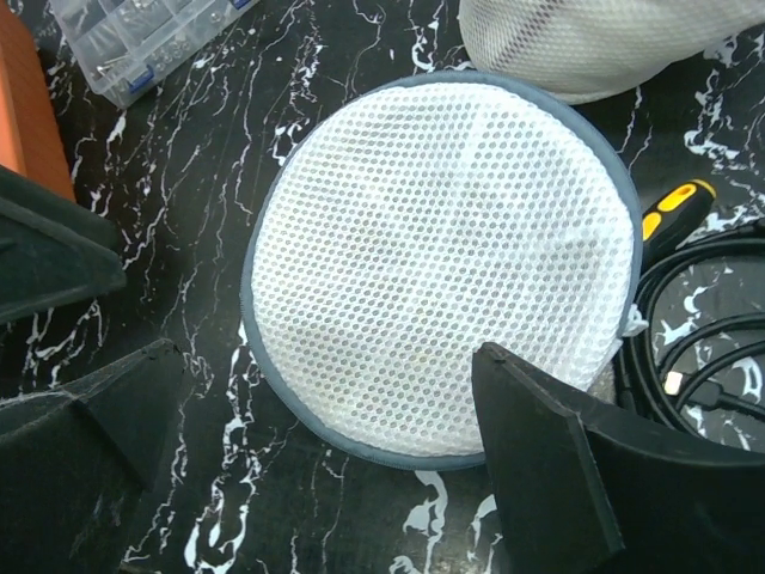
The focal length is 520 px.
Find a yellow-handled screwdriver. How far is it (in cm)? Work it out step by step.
Location: (674, 215)
Opposite edges: (655, 203), (687, 236)
Apparent span = √((687 − 655)² + (236 − 203)²) = 46 px
Actual span ≈ 2.5 cm
Distance from the camera = focal length × actual span / apparent span = 520 × 2.5 / 46 = 28.3 cm
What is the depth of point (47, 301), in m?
0.17
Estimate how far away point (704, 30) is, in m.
0.25
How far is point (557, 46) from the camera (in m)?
0.30
